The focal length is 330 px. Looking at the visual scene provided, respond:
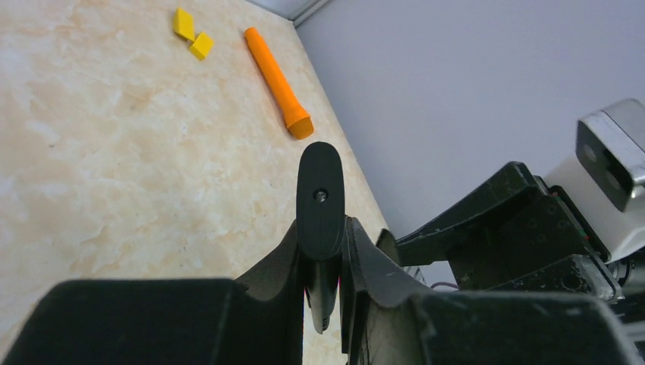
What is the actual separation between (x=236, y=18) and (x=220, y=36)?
9.9 cm

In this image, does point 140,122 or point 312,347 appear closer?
point 140,122

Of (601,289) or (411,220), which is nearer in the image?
(601,289)

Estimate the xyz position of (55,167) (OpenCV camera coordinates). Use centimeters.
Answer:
(-24.2, -1.3, 28.8)

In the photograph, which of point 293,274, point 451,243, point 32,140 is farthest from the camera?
point 32,140

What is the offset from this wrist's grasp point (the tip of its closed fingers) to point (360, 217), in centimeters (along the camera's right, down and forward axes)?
(7.5, 5.9, 59.7)

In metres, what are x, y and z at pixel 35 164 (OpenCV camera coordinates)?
(-0.250, -0.015, 0.277)

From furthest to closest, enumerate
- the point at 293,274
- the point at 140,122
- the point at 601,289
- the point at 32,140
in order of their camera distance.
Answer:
the point at 140,122
the point at 32,140
the point at 601,289
the point at 293,274

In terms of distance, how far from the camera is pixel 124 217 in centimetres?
32.0

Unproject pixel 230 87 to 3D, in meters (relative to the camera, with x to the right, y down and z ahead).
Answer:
(-0.162, -0.156, 0.541)

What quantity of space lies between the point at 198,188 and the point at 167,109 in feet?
0.364

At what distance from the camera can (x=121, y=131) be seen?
0.353 metres

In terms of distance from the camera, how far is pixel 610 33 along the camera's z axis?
640 millimetres

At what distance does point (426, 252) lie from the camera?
23.5 centimetres

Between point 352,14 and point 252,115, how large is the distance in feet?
1.573

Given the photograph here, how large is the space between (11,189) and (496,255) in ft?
1.204

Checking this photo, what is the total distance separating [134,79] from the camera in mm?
393

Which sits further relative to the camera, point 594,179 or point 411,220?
point 411,220

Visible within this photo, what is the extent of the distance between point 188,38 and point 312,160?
481 millimetres

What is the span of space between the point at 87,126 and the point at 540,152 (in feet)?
2.693

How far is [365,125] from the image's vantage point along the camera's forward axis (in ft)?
2.927

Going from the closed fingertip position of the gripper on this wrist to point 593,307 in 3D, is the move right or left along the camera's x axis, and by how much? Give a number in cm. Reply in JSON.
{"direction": "right", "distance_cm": 2.8}

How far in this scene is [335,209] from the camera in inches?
3.96

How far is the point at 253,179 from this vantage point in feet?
1.640

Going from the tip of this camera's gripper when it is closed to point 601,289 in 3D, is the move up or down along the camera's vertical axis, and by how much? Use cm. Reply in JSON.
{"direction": "down", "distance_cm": 3.1}

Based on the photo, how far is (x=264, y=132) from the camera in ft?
1.873

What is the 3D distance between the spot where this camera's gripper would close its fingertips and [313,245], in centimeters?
5.2
